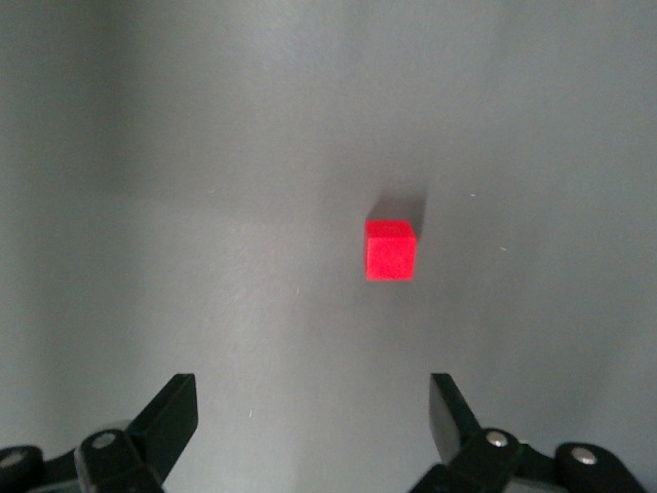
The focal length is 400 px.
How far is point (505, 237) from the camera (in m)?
0.326
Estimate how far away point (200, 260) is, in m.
0.330
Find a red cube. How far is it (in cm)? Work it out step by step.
Position in the image: (391, 241)
Endpoints: (364, 250), (415, 250)
Span in pixels = 415 - 364 = 51 px
Real span: about 3.6 cm
Depth = focal length * real span / span in pixels = 400 * 3.6 / 51 = 28.2 cm
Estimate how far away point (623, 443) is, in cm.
40.2
